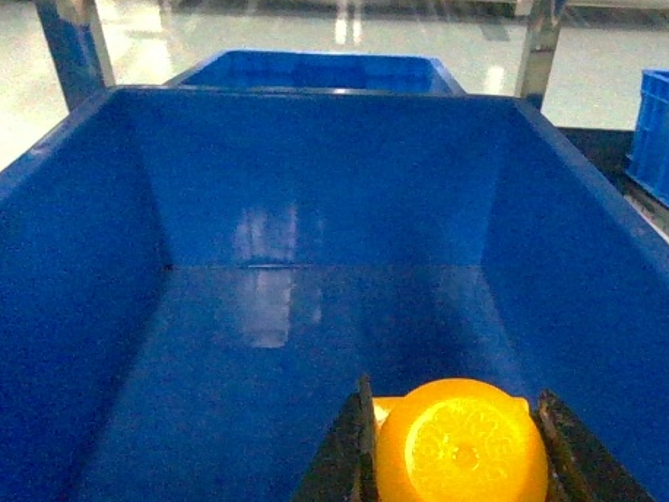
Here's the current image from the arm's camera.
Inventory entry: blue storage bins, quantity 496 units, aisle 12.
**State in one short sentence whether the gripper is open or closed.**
It isn't clear, because the gripper is only partly in view at the bottom edge.

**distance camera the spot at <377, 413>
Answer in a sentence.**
The distance between the camera and the spot at <377, 413> comes out to 3.6 inches.

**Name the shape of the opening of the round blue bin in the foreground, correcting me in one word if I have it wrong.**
Rectangular

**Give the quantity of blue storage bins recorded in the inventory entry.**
496 units

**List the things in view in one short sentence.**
A large blue bin, other blue containers behind it, metal posts, a pale floor, and a rounded yellow-orange part between dark gripper pieces are in view.

